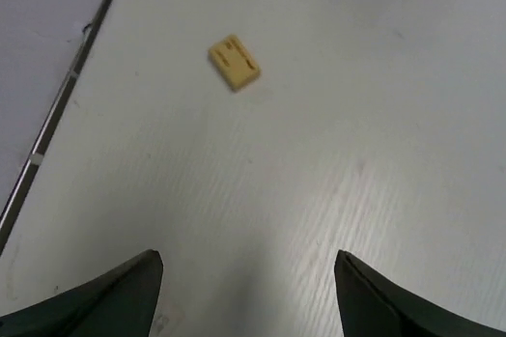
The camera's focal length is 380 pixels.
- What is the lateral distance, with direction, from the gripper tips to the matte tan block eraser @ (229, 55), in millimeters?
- 18 millimeters to the left
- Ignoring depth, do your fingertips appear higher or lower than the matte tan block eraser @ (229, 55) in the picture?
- lower
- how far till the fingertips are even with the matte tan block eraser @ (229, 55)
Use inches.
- 6.6 inches
